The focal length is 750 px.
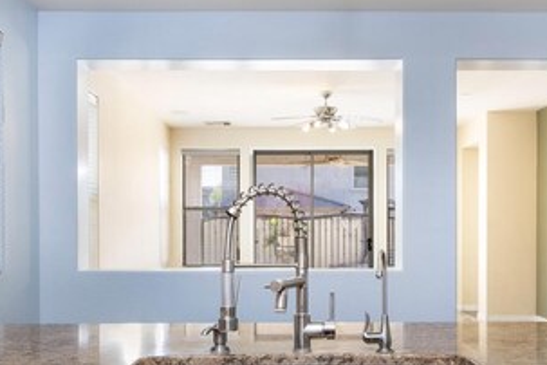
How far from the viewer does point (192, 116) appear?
9.04 metres

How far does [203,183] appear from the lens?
33.6 ft

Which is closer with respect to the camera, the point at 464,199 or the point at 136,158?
the point at 136,158

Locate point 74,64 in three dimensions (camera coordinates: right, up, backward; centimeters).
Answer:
(-122, 72, -469)

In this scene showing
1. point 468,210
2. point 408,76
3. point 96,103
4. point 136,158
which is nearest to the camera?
point 408,76

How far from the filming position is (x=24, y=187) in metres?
4.43

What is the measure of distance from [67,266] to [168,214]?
5266mm

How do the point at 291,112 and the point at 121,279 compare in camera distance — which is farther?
the point at 291,112

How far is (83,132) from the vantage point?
479 cm

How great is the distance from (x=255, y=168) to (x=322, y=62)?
5632mm

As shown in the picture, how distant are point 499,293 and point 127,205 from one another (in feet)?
14.8

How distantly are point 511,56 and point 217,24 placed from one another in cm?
181

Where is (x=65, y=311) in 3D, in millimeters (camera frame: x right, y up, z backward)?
(-1286, -802, -4637)

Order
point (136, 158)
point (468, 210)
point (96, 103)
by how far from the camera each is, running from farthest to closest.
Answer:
point (468, 210) > point (136, 158) > point (96, 103)

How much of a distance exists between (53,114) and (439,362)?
354cm

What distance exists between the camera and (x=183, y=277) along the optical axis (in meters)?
4.66

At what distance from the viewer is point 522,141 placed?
8.88m

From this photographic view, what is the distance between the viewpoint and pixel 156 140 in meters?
8.89

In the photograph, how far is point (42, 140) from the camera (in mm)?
4657

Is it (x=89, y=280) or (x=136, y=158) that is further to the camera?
(x=136, y=158)

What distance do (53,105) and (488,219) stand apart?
575 centimetres

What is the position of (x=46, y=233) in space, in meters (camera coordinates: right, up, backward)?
(-1.40, -0.32, -4.64)

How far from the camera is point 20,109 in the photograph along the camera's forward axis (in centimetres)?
441
